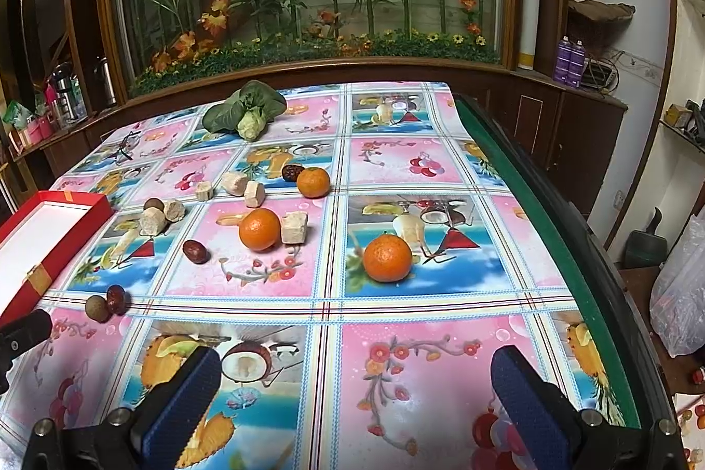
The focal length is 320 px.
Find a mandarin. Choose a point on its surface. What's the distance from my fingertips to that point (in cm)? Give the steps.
Where the fingertips would meet: pixel (357, 346), depth ≈ 12.9 cm
Mandarin: pixel (313, 182), depth ≈ 28.6 cm
Forward = object depth − fingertip depth = 28.6 − 12.9 = 15.7 cm
Right of the fingertips ≈ -3.9 cm
Down from the fingertips ≈ -10.6 cm
Distance = √(forward² + right² + down²) = √(15.7² + (-3.9)² + (-10.6)²) = 19.3 cm
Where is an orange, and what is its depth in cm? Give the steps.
Pixel: (385, 259)
Edge pixels: (387, 233), (387, 282)
Apparent span = 282 − 233 = 49 px
Actual span ≈ 3.2 cm
Depth = focal length × actual span ÷ apparent span = 320 × 3.2 ÷ 49 = 20.9 cm
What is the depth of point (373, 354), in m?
0.179
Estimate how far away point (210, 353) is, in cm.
9.5
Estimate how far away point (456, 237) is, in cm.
25.3
